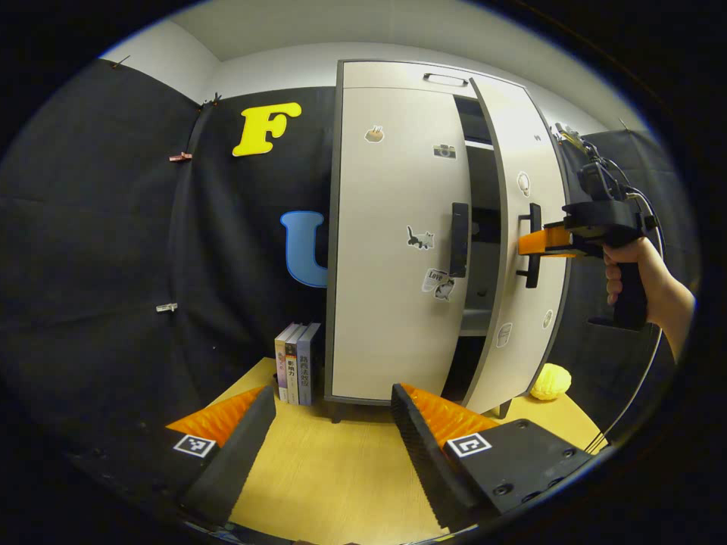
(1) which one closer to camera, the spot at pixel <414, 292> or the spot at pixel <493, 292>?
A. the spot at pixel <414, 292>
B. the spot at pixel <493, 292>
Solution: A.
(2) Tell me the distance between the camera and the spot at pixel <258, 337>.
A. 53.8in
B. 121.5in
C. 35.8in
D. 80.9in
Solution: C.
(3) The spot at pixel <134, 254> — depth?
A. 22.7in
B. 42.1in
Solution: A.
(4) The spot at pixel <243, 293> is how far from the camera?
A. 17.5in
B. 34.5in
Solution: B.
